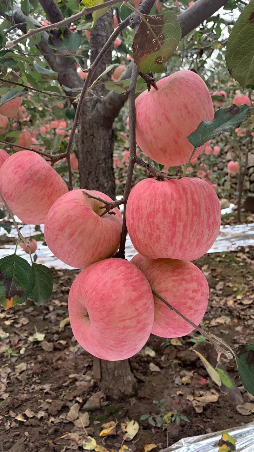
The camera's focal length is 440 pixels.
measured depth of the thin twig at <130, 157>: 0.410 metres
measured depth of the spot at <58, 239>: 0.420 metres
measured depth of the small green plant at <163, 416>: 1.067 metres
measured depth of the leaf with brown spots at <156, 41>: 0.379 metres
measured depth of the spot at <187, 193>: 0.380 metres
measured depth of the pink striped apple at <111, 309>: 0.386 metres
